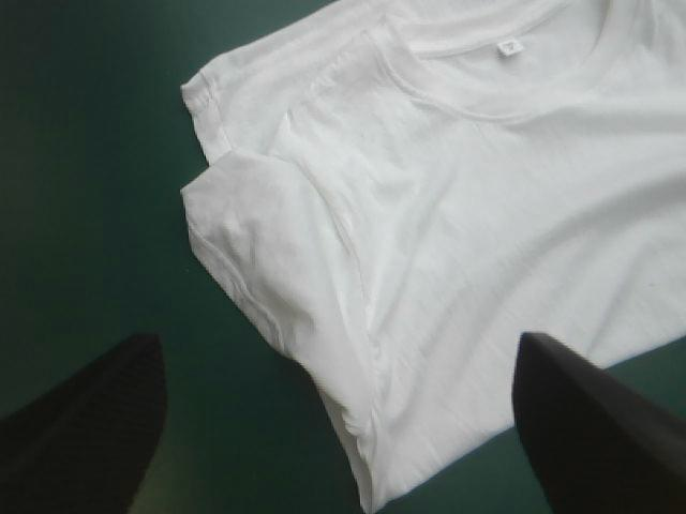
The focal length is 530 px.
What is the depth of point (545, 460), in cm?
10.5
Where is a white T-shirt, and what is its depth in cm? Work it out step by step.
Position in the image: (456, 197)
Edge pixels: (380, 24), (561, 339)
Span in the image = √((561 − 380)² + (339 − 24)²) = 363 px
True span ≈ 24.9 cm
Distance = focal length × true span ÷ span in the image = 530 × 24.9 ÷ 363 = 36.4 cm
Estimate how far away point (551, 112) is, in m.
0.37
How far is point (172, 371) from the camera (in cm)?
33.7
